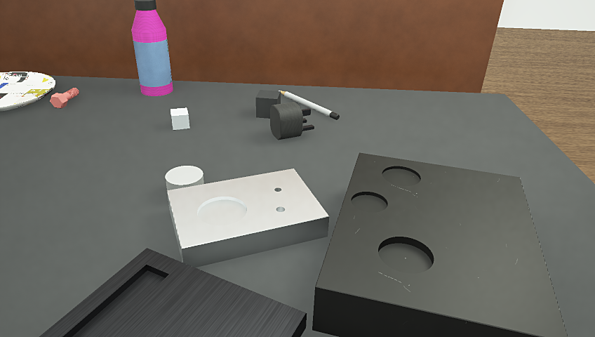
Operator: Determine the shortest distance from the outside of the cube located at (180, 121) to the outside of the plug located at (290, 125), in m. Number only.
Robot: 0.107
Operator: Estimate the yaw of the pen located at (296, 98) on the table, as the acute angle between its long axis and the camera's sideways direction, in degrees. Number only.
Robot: 48
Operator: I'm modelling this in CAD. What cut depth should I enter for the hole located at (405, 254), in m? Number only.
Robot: 0.007
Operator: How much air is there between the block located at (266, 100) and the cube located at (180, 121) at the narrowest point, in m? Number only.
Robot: 0.094
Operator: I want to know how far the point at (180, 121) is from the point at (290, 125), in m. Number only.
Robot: 0.147
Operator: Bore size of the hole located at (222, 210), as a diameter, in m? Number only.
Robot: 0.044
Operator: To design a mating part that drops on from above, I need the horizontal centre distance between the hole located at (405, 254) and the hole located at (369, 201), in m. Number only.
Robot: 0.069
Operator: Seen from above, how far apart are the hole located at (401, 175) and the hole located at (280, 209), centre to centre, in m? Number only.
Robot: 0.118
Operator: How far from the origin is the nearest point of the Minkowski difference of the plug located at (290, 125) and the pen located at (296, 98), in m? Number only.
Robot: 0.049
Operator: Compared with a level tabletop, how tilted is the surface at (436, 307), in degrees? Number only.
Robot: 0
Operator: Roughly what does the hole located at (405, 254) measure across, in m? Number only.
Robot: 0.040
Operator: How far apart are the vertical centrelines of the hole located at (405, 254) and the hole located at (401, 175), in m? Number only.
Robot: 0.113
